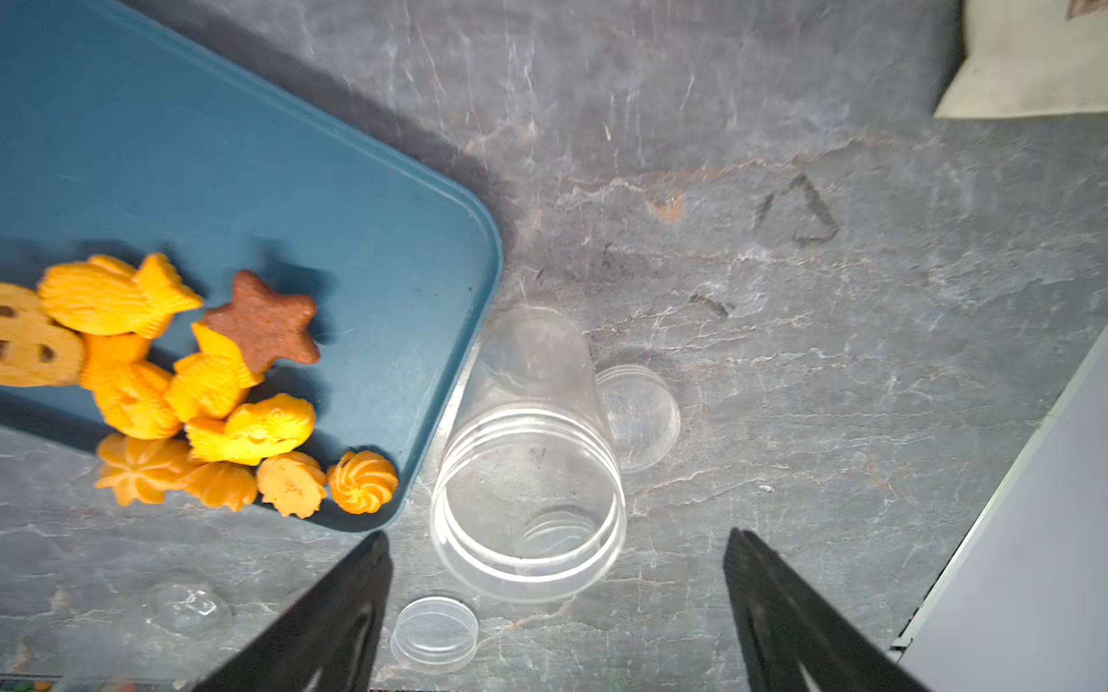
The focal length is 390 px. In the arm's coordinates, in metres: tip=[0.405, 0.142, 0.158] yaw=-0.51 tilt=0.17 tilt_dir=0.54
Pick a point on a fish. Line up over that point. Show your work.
Fish: pixel (105, 299)
Where the gripper would land: (539, 345)
Gap right in the image: about -0.215 m
Gap up in the image: about 0.031 m
Image right, in the arm's axes = (cos(yaw), sin(yaw)) = (cos(-0.51), sin(-0.51)) = (0.873, -0.488)
Image up, in the arm's axes = (-sin(yaw), cos(yaw)) = (0.488, 0.873)
Move = gap right * image right + gap up * image up = -0.215 * (0.873, -0.488) + 0.031 * (0.488, 0.873) = (-0.173, 0.132) m
New position = tip + move = (0.405, 0.142) + (-0.173, 0.132) = (0.232, 0.274) m
Length of the move = sqrt((-0.173)^2 + 0.132^2) = 0.218 m
Already lined up (within 0.02 m)? 0.218 >= 0.02, so no
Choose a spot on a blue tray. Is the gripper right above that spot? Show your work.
Blue tray: pixel (163, 152)
Where the gripper would land: (539, 345)
Gap right in the image: about -0.179 m
Gap up in the image: about 0.096 m
Image right, in the arm's axes = (cos(yaw), sin(yaw)) = (cos(-0.51), sin(-0.51)) = (0.873, -0.488)
Image up, in the arm's axes = (-sin(yaw), cos(yaw)) = (0.488, 0.873)
Move = gap right * image right + gap up * image up = -0.179 * (0.873, -0.488) + 0.096 * (0.488, 0.873) = (-0.109, 0.171) m
New position = tip + move = (0.405, 0.142) + (-0.109, 0.171) = (0.296, 0.313) m
Length of the move = sqrt((-0.109)^2 + 0.171^2) = 0.203 m
Lined up (within 0.02 m)? 0.203 >= 0.02, so no
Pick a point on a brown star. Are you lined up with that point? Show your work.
Brown star: pixel (263, 320)
Where the gripper would land: (539, 345)
Gap right in the image: about -0.141 m
Gap up in the image: about 0.021 m
Image right, in the arm's axes = (cos(yaw), sin(yaw)) = (cos(-0.51), sin(-0.51)) = (0.873, -0.488)
Image up, in the arm's axes = (-sin(yaw), cos(yaw)) = (0.488, 0.873)
Move = gap right * image right + gap up * image up = -0.141 * (0.873, -0.488) + 0.021 * (0.488, 0.873) = (-0.113, 0.087) m
New position = tip + move = (0.405, 0.142) + (-0.113, 0.087) = (0.292, 0.229) m
Length of the move = sqrt((-0.113)^2 + 0.087^2) = 0.143 m
Lined up (within 0.02 m)? 0.143 >= 0.02, so no
